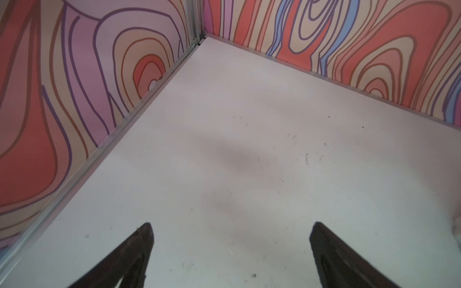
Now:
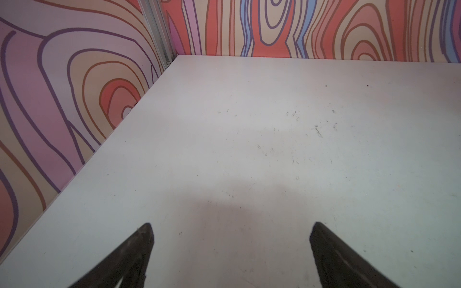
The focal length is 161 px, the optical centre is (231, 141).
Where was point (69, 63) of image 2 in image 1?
[115, 42]
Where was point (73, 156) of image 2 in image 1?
[109, 120]
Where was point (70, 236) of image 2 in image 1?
[115, 190]
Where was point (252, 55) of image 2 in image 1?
[277, 56]
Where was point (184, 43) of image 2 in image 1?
[214, 22]
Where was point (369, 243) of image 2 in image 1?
[308, 247]
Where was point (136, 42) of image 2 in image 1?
[171, 18]
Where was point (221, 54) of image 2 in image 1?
[248, 45]
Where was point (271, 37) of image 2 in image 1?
[298, 47]
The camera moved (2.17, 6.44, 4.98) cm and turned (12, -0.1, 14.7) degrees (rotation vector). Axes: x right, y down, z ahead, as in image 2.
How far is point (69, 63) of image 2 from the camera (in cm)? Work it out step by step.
In image 1: (115, 42)
Lens distortion: small, but non-square pixels can throw off triangulation
Estimated depth ≈ 23.6 cm
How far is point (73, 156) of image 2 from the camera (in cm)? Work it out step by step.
In image 1: (109, 120)
Lens distortion: small
With the camera's turn undone = (109, 120) rotated by (-12, 0.1, -14.7) degrees = (111, 186)
Disparity in x = 111 - 73 = 38 px
Pixels from centre = 111 - 231 = -120 px
Depth = (focal length * move right - pixels from centre * move ahead) / disparity = (161 * 2.17 - (-120) * 4.98) / 38 = (349.37 - (-597.6)) / 38 = 946.97 / 38 = 24.9 cm
